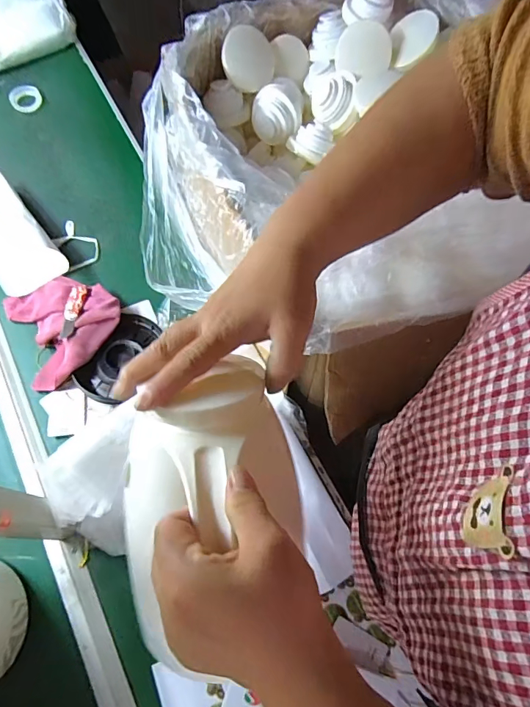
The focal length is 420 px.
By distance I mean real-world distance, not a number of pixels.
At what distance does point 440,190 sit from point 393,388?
0.34 meters

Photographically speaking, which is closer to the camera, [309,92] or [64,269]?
[64,269]

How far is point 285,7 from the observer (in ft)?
2.58

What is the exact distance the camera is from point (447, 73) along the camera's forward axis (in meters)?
0.30

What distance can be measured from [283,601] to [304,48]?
35.71 inches

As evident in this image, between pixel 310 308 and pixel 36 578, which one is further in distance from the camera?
pixel 36 578

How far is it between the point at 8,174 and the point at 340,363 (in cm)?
70.9

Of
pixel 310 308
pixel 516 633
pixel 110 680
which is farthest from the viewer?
pixel 110 680

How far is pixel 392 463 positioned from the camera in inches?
14.64

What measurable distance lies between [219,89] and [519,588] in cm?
83.6

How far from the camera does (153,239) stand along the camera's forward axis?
69.3cm

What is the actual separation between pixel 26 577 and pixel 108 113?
0.86 meters

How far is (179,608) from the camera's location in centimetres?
18.9

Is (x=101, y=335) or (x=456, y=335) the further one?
(x=101, y=335)

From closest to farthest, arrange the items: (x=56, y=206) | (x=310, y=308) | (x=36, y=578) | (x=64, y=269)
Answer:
(x=310, y=308)
(x=36, y=578)
(x=64, y=269)
(x=56, y=206)

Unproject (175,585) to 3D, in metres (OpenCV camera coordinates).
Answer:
(-0.044, 0.114, 0.194)

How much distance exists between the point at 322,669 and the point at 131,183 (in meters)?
0.83

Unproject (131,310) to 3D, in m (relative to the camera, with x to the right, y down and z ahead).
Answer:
(-0.217, -0.066, 0.704)

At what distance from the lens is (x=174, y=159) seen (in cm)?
71.1

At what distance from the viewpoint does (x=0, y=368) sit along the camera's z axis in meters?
0.65

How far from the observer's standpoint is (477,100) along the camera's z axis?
0.975 ft

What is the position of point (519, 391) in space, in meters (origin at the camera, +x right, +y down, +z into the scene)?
(0.146, 0.023, 0.240)

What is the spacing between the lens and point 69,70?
97.1cm
